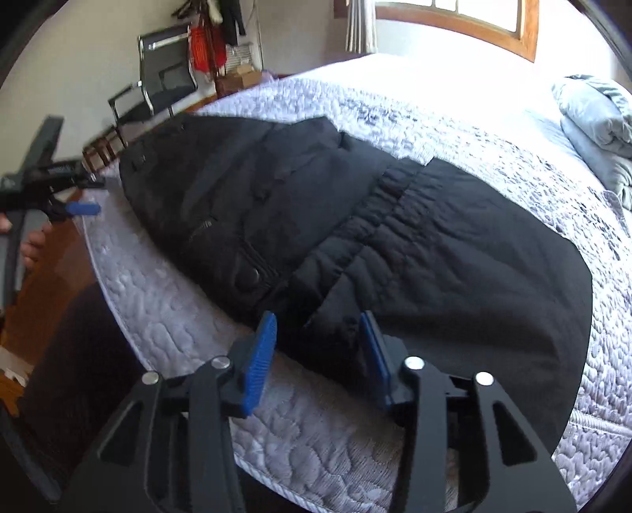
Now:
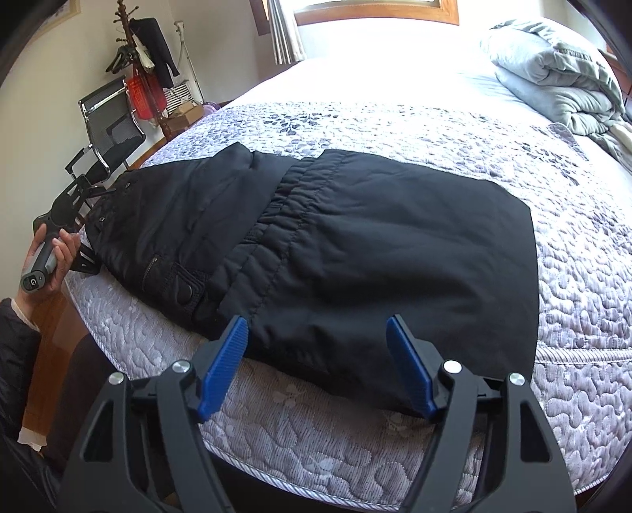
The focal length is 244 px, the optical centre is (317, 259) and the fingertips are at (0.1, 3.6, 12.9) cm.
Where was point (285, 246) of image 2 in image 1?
[399, 258]
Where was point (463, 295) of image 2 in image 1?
[548, 354]
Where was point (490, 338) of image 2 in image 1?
[553, 396]
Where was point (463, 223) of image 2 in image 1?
[555, 280]
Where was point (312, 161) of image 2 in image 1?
[420, 165]
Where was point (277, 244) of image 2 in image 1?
[390, 252]
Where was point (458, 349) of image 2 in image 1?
[532, 402]
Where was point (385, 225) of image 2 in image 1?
[499, 263]
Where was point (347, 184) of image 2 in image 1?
[462, 206]
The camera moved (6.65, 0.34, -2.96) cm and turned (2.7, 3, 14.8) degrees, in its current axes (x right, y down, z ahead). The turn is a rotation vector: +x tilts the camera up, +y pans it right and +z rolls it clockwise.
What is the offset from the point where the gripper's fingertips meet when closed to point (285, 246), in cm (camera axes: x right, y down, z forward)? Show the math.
Match in image 1: (399, 258)
Lens distortion: small
Without the rotation = (399, 258) rotated by (-2.7, -3, -14.8) degrees = (384, 250)
Shift in x = 384 - 285 = 99 px
Pixels from centre = 384 - 317 = 67 px
Depth = (focal length * move right - pixels from centre * move ahead) / shift = (244 * 6.65 - 67 * (-2.96)) / 99 = (1622.6 - (-198.32)) / 99 = 1820.92 / 99 = 18.4 cm
Right of the camera = (x - centre x) * depth / focal length = (285 - 317) * 18.4 / 244 = -2.4 cm
Down from the camera = (y - centre y) * depth / focal length = (246 - 259) * 18.4 / 244 = -1.0 cm
Offset = (right, down, depth) - fingertips = (-2.4, -1.0, 18.4) - (0.1, 3.6, 12.9) = (-2.5, -4.6, 5.5) cm
Is that point where the fingertips would close? no
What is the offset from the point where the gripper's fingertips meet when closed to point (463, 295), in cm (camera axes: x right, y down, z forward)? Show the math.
Match in image 1: (548, 354)
Lens distortion: too large to triangulate
Depth ≈ 12.7 cm
Right of the camera ≈ 8.9 cm
Down from the camera ≈ 2.2 cm
Offset = (right, down, depth) - fingertips = (8.9, 2.2, 12.7) - (0.1, 3.6, 12.9) = (8.8, -1.4, -0.2) cm
Is that point where the fingertips would close? no
